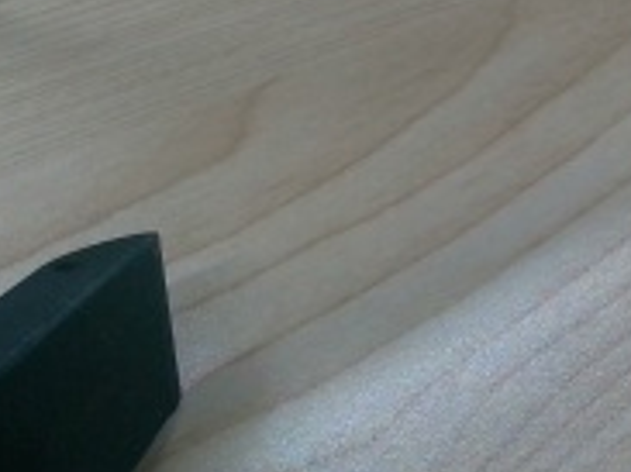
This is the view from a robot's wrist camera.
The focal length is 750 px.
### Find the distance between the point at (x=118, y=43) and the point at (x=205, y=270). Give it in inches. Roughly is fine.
About 3 in.

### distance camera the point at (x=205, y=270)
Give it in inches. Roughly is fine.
Roughly 6 in.

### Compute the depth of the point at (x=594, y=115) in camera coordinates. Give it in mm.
It's about 144 mm away.

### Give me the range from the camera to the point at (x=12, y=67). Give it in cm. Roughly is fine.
19 cm.

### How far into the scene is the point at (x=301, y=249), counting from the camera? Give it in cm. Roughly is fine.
Roughly 14 cm from the viewpoint.

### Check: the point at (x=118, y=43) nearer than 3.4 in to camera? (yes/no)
no

